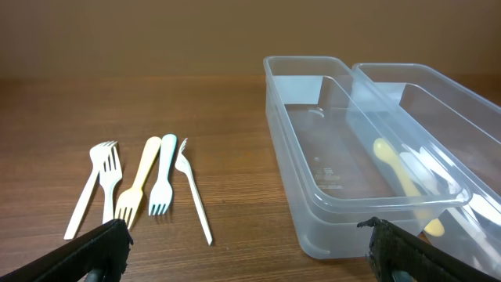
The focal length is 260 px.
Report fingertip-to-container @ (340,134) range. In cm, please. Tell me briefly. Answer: That's about 36.3 cm.
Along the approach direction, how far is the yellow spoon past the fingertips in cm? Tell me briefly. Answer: About 21.9 cm.
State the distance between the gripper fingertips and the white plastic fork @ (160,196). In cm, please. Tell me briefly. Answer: 23.1 cm, roughly.
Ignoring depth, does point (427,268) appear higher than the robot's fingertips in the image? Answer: No.
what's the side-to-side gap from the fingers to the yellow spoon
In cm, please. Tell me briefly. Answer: It comes to 17.5 cm right.
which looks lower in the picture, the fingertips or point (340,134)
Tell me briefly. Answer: The fingertips are lower in the picture.
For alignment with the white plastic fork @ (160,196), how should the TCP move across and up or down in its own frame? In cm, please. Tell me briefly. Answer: Shift 10.6 cm left and 11.7 cm down.
